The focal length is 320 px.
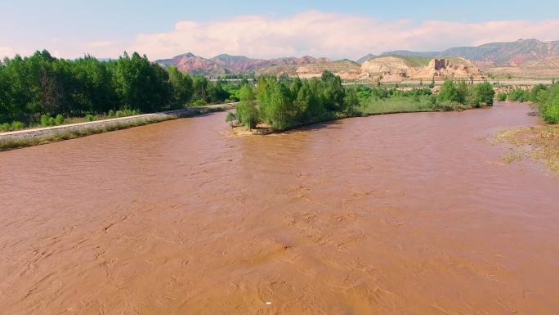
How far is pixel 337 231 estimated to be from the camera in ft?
37.8

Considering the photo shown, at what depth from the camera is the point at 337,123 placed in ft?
135

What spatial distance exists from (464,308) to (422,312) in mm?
1013

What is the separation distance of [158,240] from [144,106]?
4252 centimetres

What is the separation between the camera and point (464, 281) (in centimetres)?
848

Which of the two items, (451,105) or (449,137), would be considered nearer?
(449,137)

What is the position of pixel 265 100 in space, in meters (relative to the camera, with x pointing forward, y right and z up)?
(33.88, -1.50, 5.98)

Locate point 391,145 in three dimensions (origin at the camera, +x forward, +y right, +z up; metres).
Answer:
(26.47, 9.11, 1.00)

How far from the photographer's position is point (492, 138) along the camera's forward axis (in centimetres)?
2820

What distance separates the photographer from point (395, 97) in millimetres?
59094

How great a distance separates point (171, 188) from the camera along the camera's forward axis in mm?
16812

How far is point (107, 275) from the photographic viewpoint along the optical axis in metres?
9.32

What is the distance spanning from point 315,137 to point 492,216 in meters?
20.3

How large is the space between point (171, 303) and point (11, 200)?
13116 millimetres

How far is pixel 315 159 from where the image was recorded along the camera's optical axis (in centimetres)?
2272

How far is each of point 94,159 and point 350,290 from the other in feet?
72.5

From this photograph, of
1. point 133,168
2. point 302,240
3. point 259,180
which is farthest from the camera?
point 133,168

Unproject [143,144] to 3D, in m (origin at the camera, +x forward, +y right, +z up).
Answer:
(29.59, -12.43, 1.19)

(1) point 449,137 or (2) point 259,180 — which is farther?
(1) point 449,137

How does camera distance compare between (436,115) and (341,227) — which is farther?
(436,115)

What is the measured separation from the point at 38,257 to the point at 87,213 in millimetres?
3551

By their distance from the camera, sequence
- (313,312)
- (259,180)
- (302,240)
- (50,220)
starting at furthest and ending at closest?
1. (259,180)
2. (50,220)
3. (302,240)
4. (313,312)

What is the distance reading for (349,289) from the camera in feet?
27.3
